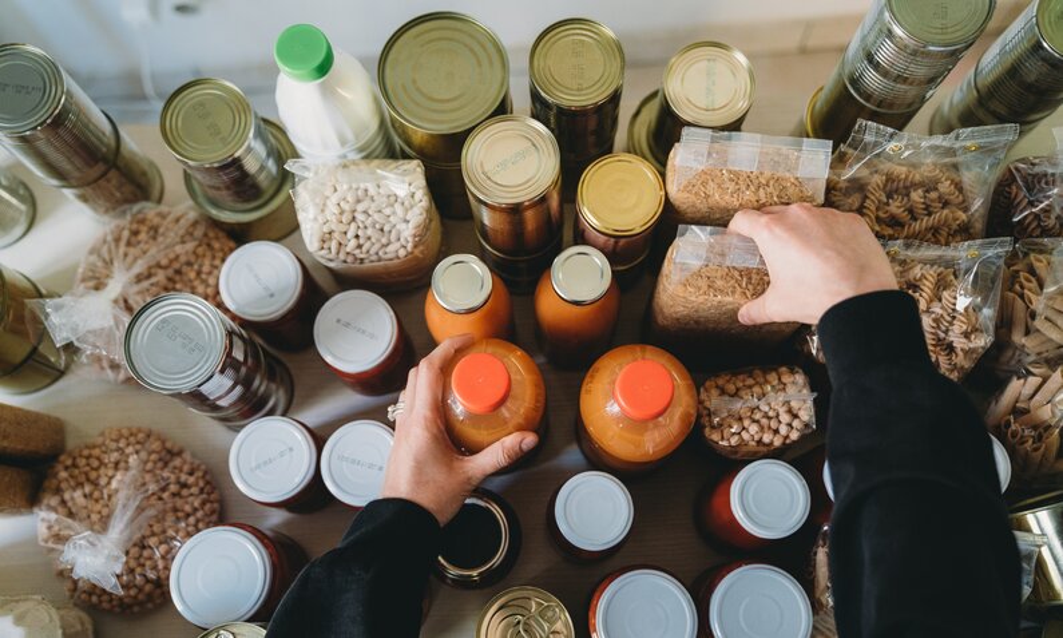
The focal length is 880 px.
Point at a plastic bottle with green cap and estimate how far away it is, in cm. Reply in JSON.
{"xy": [328, 99], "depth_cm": 65.3}
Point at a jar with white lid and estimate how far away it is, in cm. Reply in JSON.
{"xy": [233, 574], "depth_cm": 63.0}
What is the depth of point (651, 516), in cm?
71.3
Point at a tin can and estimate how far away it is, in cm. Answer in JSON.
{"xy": [205, 361], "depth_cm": 63.8}
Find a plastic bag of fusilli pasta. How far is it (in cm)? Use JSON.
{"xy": [919, 181], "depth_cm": 66.8}
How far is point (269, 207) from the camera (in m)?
0.748
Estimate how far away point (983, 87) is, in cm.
71.5
